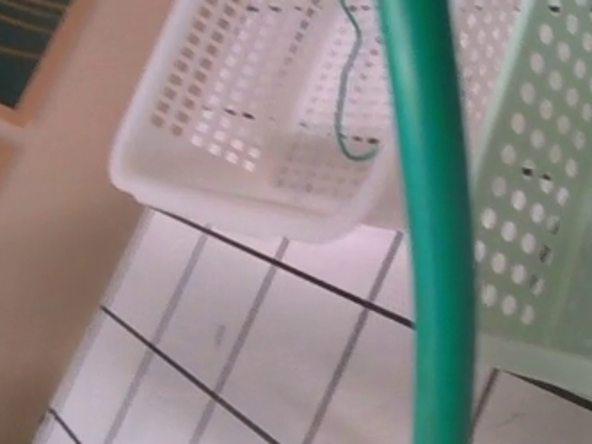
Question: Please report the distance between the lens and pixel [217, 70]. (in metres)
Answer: 0.520 metres.

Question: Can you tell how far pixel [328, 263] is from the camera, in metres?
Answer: 0.453 metres.

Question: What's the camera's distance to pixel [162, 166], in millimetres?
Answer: 487 millimetres.

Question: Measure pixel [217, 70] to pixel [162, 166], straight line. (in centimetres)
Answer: 8.5 centimetres.

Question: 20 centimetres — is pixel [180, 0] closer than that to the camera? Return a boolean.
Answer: False

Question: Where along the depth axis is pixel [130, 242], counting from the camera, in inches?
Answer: 26.3 inches.

